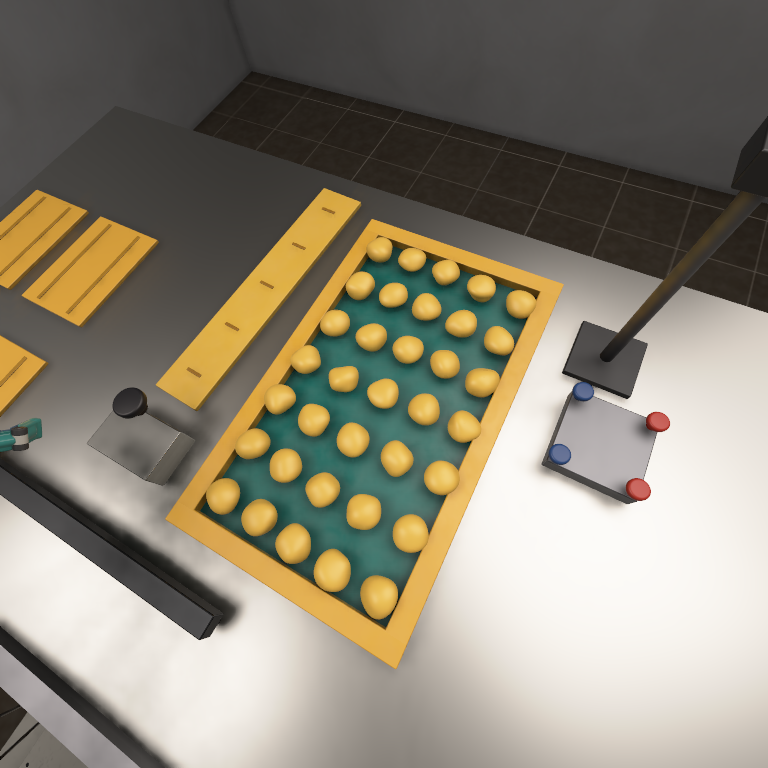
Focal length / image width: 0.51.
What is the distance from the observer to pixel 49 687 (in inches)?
19.47

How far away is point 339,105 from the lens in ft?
7.548

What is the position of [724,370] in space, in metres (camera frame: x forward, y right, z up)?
(0.614, 0.514, 0.020)

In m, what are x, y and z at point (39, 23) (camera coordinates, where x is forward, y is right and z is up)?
(1.569, -1.329, 1.390)

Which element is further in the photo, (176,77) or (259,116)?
(259,116)

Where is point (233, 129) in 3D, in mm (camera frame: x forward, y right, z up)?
(2289, -847, 1432)

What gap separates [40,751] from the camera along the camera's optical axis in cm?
101.2

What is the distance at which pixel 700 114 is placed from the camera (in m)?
1.636

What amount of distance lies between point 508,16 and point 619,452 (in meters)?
1.959

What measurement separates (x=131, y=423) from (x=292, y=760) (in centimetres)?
48.2

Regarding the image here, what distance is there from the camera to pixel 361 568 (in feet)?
1.745

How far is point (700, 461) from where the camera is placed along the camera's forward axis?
0.564 meters

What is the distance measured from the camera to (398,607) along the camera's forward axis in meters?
0.495

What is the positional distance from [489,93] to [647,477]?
2.069 metres

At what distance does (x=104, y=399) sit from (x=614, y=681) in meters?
0.827

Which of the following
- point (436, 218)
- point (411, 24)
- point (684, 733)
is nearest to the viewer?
point (684, 733)

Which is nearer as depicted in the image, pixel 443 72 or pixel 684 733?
pixel 684 733

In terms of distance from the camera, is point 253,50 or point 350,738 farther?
point 253,50

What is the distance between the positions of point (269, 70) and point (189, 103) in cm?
55.1

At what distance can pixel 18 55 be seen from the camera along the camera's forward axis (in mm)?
1553

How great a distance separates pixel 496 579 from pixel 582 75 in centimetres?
207.5

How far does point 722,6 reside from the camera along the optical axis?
4.482 feet

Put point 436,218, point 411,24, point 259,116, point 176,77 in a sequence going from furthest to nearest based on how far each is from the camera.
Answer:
1. point 259,116
2. point 176,77
3. point 411,24
4. point 436,218
